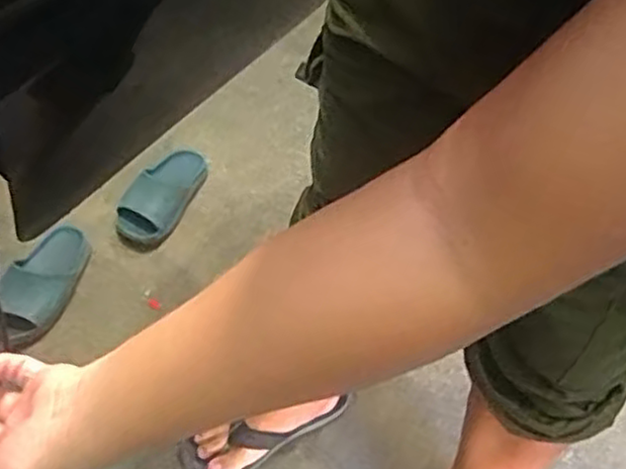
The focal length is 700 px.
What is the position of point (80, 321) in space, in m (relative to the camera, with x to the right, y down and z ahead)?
(-0.400, 0.151, 1.191)

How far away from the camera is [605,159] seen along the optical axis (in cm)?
22.9

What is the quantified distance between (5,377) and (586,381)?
0.476 m

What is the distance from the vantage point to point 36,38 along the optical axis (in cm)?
59.8

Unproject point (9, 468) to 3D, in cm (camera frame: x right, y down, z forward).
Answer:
(-17.5, 13.5, 39.8)

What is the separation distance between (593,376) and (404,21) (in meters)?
0.346

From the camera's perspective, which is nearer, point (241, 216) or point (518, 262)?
point (518, 262)

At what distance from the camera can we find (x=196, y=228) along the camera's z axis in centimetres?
133.7

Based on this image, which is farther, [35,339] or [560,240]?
[35,339]

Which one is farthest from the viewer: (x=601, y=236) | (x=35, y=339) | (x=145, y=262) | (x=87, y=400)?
(x=145, y=262)

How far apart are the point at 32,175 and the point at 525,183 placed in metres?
0.681

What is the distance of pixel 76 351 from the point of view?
45.82 inches

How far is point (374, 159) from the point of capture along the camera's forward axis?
639mm

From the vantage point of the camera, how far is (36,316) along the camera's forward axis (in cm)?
114.4

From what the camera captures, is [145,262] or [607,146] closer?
[607,146]

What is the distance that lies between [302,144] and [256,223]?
0.802 feet

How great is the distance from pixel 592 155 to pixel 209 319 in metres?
0.203

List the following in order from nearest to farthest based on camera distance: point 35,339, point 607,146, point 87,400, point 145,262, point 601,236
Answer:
1. point 607,146
2. point 601,236
3. point 87,400
4. point 35,339
5. point 145,262

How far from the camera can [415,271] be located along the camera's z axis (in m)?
0.304

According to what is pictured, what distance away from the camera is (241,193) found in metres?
1.412

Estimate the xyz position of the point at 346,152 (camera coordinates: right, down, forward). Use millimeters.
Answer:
(31, -78, 662)

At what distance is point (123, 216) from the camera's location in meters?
1.255
